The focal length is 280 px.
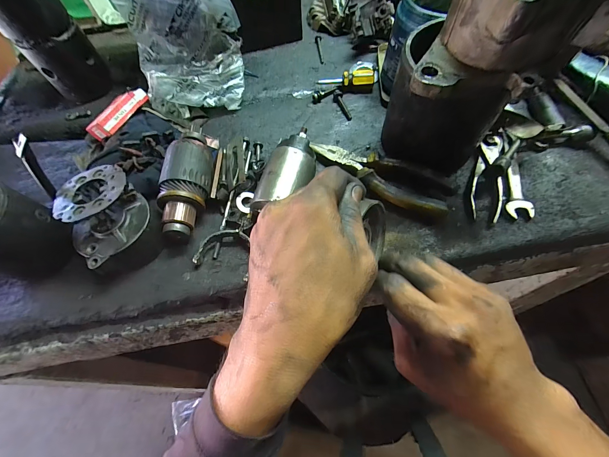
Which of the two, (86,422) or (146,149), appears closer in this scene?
(146,149)

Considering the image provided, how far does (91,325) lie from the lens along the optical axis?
0.969 feet

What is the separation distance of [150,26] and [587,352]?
151.8cm

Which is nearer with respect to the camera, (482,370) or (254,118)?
(482,370)

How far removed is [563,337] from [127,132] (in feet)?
4.833

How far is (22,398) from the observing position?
1021 millimetres

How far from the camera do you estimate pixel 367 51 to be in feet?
1.457

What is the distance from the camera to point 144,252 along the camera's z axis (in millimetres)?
293

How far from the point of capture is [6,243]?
25.9cm

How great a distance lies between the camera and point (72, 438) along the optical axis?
3.100 feet

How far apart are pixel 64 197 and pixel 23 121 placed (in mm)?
266

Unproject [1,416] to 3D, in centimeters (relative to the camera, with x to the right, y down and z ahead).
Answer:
(-109.4, 67.8, 100.8)

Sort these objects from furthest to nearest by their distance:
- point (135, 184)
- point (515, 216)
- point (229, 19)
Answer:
point (229, 19)
point (135, 184)
point (515, 216)

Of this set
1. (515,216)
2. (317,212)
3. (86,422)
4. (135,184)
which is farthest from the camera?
(86,422)

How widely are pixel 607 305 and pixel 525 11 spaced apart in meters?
1.195

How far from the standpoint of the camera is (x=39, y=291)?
299 millimetres

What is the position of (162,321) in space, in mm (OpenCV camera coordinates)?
(-150, 98, 294)

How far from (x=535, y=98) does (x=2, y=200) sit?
59.1 centimetres

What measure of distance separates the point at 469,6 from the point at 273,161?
0.655 ft

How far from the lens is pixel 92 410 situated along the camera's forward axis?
97.3cm

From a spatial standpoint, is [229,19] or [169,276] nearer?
[169,276]

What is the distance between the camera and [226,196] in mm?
321

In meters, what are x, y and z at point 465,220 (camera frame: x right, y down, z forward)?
(0.171, -0.008, 0.297)
